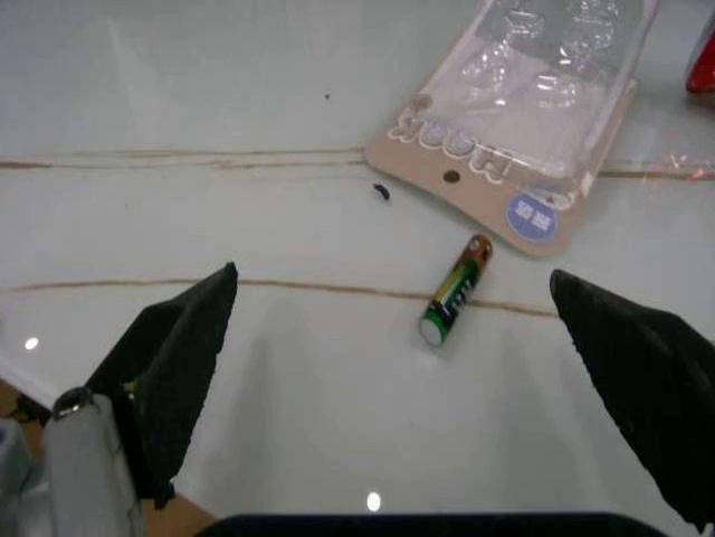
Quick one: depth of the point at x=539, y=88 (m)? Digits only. 0.183
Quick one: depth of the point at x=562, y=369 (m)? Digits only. 0.111
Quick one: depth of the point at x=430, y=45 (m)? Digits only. 0.261
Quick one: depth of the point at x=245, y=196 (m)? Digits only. 0.168
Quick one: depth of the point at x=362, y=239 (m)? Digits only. 0.148
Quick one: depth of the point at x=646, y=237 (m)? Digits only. 0.142
